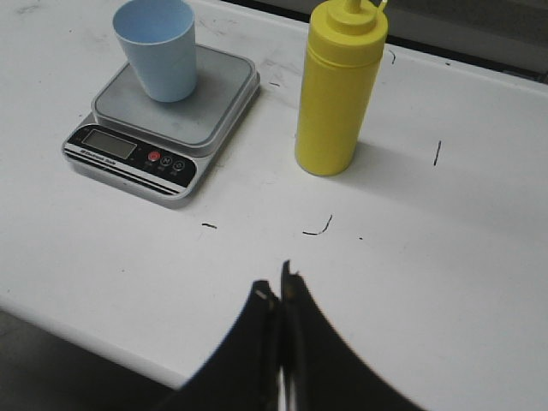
<question>What's the camera depth reading for pixel (x=403, y=269)? I need it in centimetres. Tell me briefly.</question>
<answer>In camera coordinates, pixel (x=403, y=269) has a depth of 38.8 centimetres.</answer>
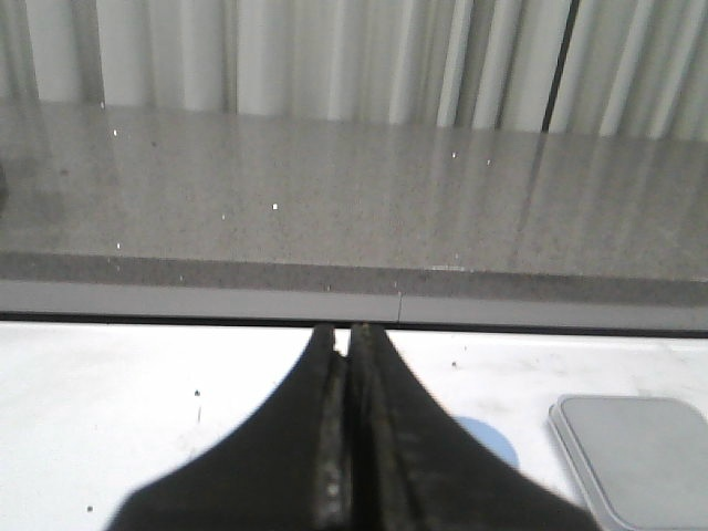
<question>What's the camera depth reading for pixel (x=169, y=116)? I need it in centimetres. Tell me briefly.</question>
<answer>In camera coordinates, pixel (x=169, y=116) has a depth of 108.5 centimetres.</answer>
